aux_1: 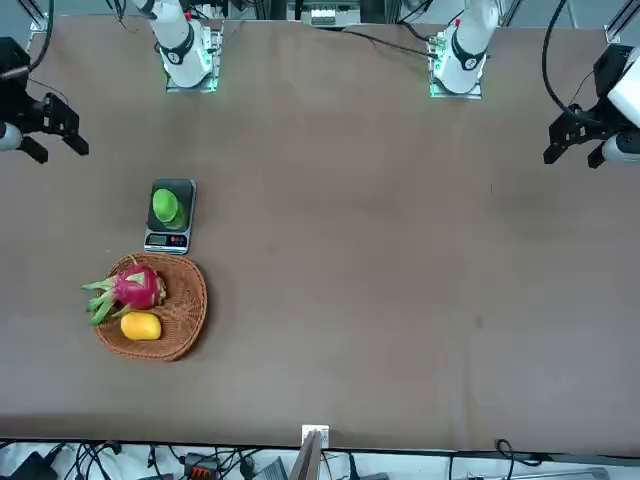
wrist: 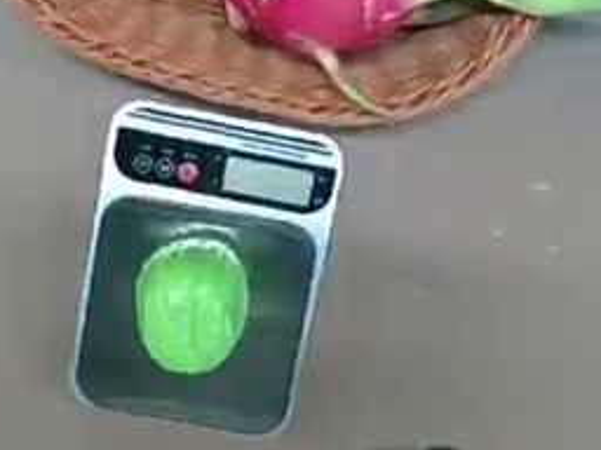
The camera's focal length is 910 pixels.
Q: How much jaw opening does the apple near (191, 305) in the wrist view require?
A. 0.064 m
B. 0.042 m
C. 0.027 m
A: A
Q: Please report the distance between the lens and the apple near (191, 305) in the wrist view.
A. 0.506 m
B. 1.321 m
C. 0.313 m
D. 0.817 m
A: A
